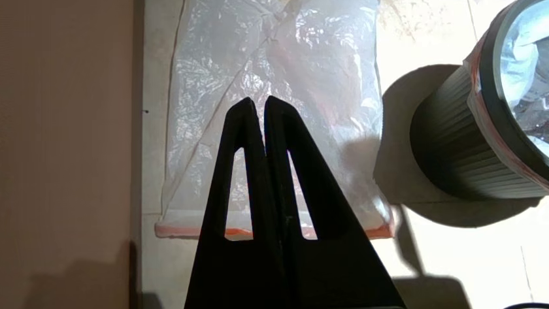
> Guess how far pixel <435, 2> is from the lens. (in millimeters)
876 mm.
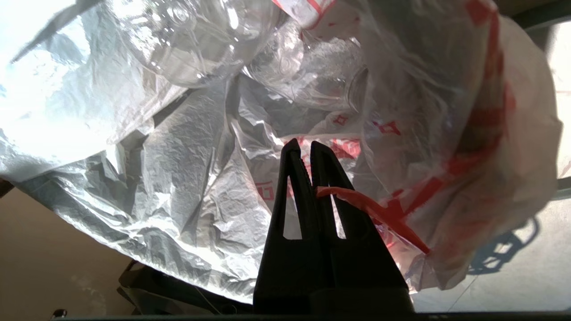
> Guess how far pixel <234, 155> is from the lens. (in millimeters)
269 mm.
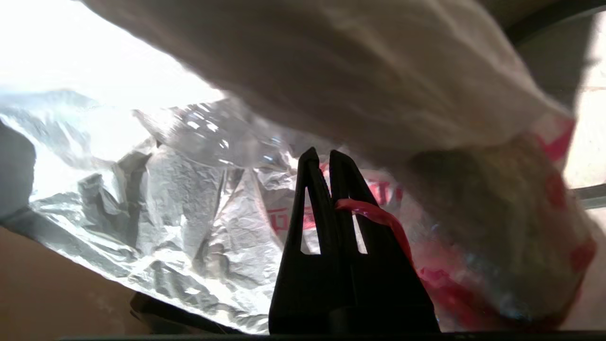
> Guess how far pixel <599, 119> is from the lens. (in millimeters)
307 mm.
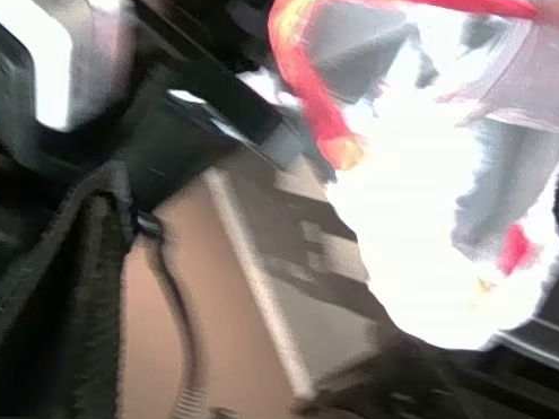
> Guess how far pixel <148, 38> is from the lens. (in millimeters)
237 mm.
